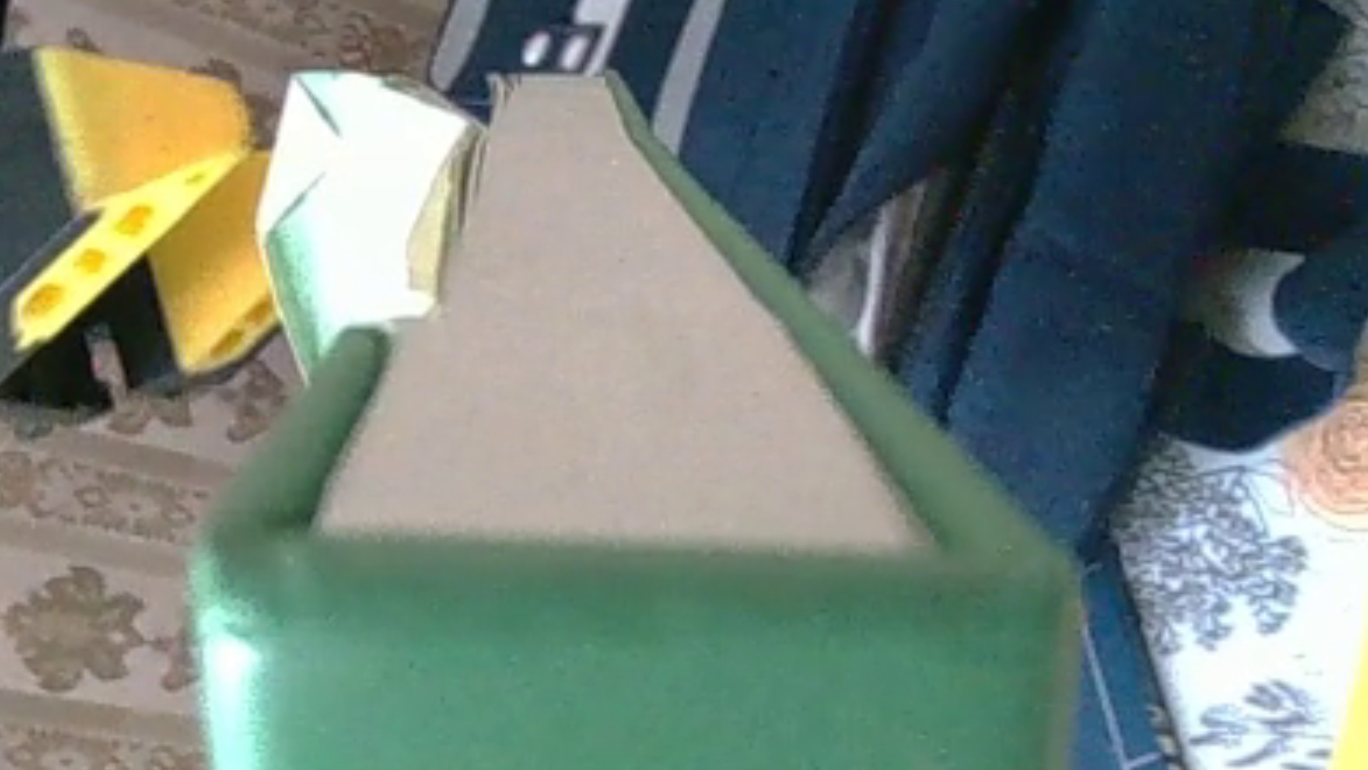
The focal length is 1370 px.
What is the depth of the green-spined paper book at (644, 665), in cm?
3.9
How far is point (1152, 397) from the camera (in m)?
0.299
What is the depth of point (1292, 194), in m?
0.309
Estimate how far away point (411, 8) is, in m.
0.788
